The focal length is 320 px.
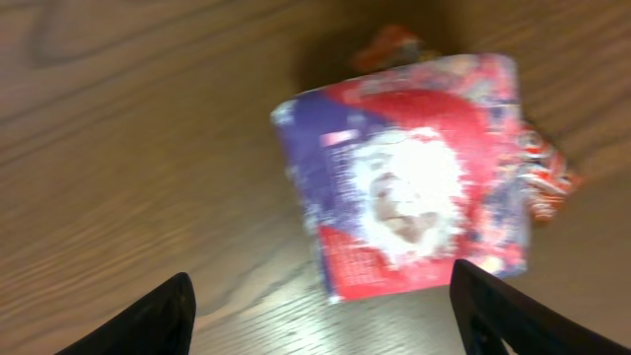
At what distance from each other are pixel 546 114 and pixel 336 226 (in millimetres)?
169

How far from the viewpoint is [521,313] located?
0.064 meters

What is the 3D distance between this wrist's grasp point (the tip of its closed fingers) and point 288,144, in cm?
9.8

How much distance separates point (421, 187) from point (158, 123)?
0.197 meters

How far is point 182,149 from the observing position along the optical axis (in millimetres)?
245

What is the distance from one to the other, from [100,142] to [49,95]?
0.053 m

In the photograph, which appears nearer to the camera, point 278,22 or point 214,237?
point 278,22

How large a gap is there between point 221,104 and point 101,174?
0.378 feet

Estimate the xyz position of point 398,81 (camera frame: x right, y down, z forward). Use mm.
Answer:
(43, -47, 159)

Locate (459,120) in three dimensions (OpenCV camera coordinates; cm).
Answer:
(7.2, -2.7, 15.6)

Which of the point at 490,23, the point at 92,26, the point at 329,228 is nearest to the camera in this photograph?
the point at 329,228

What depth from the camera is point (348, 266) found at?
7.40 inches

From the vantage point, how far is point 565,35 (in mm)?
211

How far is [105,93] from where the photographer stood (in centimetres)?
24.4

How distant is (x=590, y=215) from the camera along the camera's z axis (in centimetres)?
22.6

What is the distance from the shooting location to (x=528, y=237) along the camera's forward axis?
232 millimetres

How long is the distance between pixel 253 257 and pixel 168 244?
7.1 centimetres

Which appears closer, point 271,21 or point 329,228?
point 329,228

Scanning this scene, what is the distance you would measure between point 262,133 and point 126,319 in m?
0.182

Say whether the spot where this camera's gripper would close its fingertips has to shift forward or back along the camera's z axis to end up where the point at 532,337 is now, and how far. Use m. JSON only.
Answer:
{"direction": "back", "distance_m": 0.037}

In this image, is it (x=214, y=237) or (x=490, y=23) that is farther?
(x=214, y=237)

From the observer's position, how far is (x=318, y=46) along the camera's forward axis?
226 millimetres

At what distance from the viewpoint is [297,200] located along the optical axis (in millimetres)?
243

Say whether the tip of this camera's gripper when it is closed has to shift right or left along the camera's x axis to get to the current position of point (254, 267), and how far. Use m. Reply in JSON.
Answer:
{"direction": "left", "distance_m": 0.046}

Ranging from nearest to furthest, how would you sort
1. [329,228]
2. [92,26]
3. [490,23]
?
[329,228], [490,23], [92,26]

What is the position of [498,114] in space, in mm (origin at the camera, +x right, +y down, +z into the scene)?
(90, -30, 154)

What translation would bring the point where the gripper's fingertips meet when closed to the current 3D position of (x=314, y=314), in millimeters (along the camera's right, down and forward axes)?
(1, 76, 161)
